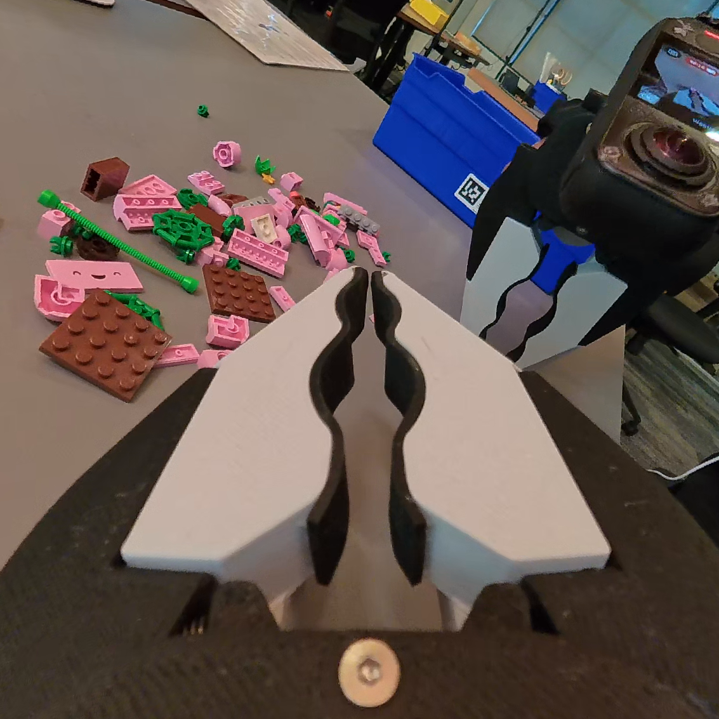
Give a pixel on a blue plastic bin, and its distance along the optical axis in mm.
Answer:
(441, 131), 523 mm

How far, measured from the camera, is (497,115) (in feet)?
2.206

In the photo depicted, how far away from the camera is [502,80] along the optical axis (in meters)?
1.950

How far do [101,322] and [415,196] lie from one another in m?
0.411

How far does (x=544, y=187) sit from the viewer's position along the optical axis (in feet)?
0.728

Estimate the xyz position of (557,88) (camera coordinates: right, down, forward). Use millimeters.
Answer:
(980, -1346, 2369)

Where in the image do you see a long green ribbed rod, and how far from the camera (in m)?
[115, 240], 0.217 m

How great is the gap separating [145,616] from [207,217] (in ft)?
0.788

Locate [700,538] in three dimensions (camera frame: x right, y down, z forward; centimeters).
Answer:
(4.5, 2.3, 6.7)

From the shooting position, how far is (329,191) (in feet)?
1.335

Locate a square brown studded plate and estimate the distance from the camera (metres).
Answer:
[105, 342], 0.181 metres

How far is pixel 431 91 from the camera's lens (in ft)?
1.668

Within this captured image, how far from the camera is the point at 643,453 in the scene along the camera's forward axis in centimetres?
223.5

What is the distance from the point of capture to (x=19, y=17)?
31.7 centimetres

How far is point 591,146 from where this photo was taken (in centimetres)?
14.2
